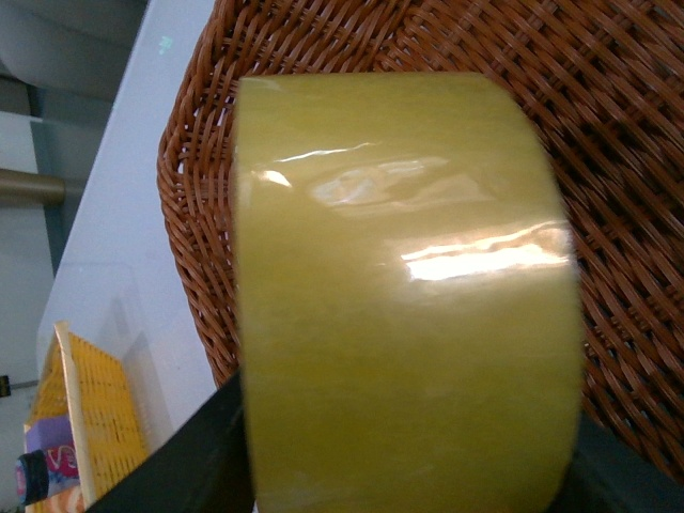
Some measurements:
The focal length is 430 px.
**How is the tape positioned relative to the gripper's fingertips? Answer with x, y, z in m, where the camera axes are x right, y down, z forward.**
(0.003, -0.013, -0.037)

